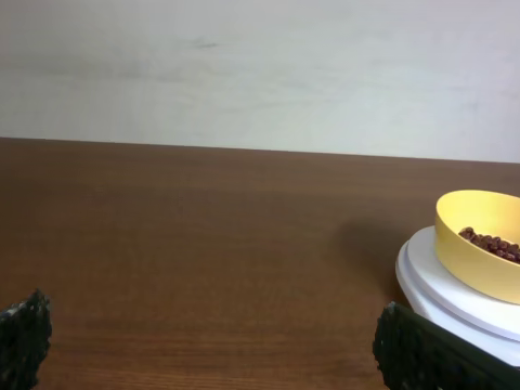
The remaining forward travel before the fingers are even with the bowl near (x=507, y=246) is 0.205 metres.
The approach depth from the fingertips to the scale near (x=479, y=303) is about 0.145 metres.
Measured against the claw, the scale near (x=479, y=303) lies right.
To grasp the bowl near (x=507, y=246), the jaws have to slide right.
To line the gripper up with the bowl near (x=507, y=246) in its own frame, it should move 0.273 metres to the right and 0.116 metres down.
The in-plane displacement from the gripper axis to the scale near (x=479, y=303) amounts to 0.211 metres to the right and 0.131 metres down.
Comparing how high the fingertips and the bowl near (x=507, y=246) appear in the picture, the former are lower.
